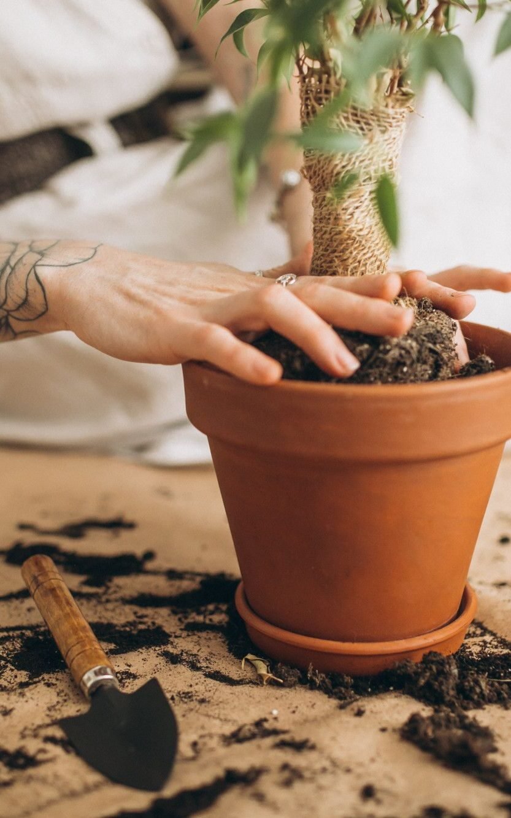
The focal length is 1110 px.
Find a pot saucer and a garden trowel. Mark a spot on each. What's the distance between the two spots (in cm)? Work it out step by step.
Pot saucer: at (354, 651), depth ≈ 67.1 cm
Garden trowel: at (111, 712), depth ≈ 63.9 cm
Gap in the image plane ≈ 14.6 cm
Depth gap = 67.1 - 63.9 = 3.2 cm
Total distance = √(gap in the image plane² + depth gap²) = √(14.6² + 3.2²) = 14.9 cm
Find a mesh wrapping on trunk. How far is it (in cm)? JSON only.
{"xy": [357, 206], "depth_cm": 69.3}
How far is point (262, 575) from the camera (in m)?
0.691
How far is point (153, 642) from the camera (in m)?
0.735
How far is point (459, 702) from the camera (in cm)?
65.3
